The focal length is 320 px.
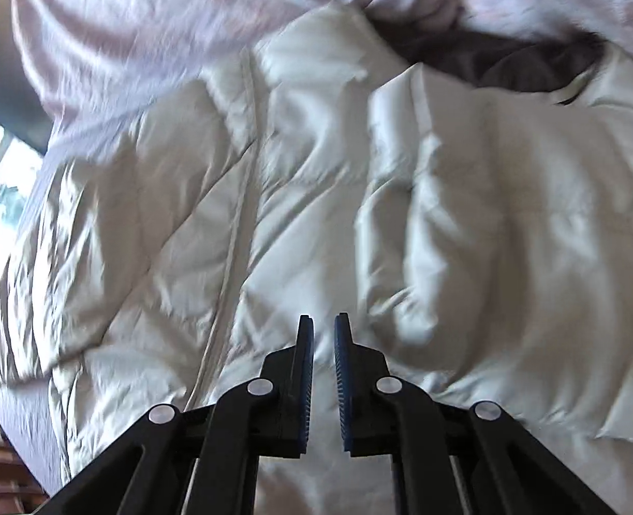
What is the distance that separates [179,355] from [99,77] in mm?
342

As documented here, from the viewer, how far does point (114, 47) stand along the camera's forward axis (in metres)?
0.228

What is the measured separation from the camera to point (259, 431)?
6.7 centimetres

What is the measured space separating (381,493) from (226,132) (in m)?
0.227

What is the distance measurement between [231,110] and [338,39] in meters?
0.091

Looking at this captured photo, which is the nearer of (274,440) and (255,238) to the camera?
(274,440)

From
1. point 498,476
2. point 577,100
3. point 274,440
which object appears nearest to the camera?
point 498,476

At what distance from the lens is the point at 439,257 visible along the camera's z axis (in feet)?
0.332

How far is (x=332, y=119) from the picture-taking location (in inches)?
6.85

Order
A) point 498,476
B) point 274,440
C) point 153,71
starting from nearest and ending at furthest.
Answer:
point 498,476
point 274,440
point 153,71

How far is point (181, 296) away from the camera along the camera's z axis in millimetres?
172

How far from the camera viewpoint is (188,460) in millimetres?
64

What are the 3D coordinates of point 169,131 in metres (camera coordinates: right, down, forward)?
(-0.116, -0.098, 0.216)

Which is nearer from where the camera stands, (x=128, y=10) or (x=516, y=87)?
(x=516, y=87)

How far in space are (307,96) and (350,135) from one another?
44 mm

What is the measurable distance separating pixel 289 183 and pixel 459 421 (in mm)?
147

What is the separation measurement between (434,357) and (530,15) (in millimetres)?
233

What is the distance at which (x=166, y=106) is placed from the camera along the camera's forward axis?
229mm

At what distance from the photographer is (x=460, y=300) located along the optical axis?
0.329 feet

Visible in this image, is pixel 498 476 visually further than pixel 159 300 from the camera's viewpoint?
No

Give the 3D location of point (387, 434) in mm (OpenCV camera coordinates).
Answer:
(17, 42, 66)

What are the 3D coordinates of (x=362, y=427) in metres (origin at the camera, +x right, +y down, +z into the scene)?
(0.011, 0.041, 0.068)

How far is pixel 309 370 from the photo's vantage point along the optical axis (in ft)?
0.301
